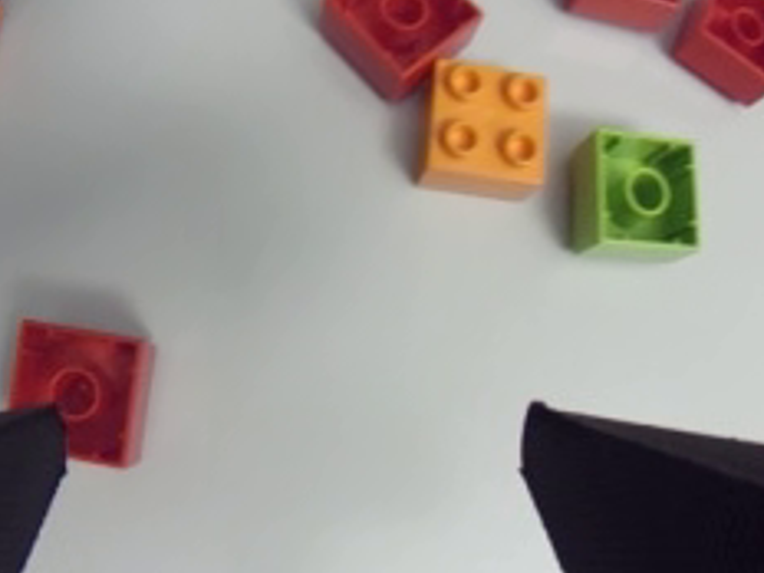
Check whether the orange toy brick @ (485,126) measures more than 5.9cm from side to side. no
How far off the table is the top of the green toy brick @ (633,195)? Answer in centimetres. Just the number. 2.3
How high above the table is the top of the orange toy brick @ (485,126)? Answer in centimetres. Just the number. 2.2
